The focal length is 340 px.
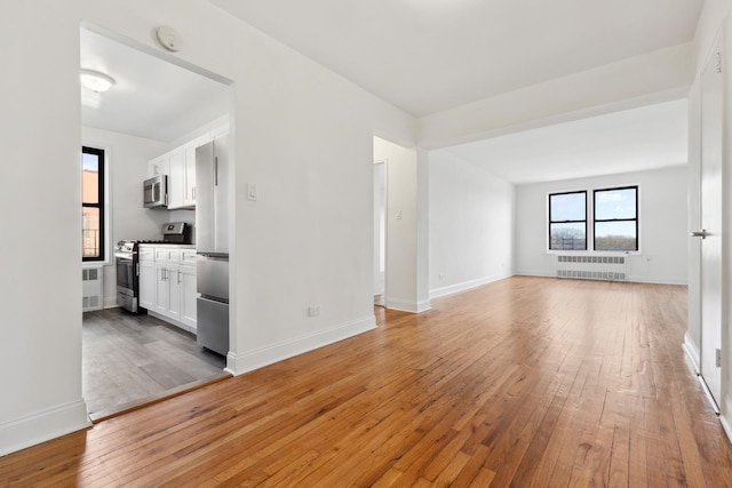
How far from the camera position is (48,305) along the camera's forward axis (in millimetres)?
1709

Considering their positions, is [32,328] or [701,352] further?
[701,352]

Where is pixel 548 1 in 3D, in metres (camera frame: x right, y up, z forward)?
(1.27, 1.68, 2.34)

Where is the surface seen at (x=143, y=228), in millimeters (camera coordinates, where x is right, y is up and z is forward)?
(-3658, 263, 5535)

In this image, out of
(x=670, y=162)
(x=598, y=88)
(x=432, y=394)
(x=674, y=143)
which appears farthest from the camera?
(x=670, y=162)

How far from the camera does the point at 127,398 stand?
2.18m

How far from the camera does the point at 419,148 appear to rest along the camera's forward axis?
459cm

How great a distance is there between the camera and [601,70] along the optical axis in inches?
126

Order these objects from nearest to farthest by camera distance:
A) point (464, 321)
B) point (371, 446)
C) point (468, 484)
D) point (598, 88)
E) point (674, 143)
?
point (468, 484), point (371, 446), point (598, 88), point (464, 321), point (674, 143)

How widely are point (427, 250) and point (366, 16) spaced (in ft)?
9.89

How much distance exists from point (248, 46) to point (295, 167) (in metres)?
0.97

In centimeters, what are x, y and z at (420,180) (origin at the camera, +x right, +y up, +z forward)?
(75, 88, 462)

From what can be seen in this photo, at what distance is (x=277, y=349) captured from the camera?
2777mm

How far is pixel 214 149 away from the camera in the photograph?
2.96 metres

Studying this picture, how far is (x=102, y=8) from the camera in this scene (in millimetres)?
1878

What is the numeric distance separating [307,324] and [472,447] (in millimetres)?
1810

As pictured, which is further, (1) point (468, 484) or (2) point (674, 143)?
(2) point (674, 143)

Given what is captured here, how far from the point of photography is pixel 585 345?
316 cm

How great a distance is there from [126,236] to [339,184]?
160 inches

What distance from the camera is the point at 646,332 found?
12.0 feet

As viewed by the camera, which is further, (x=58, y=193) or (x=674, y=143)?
(x=674, y=143)

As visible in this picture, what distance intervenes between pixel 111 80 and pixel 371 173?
281 centimetres

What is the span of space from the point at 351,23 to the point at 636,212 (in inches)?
348
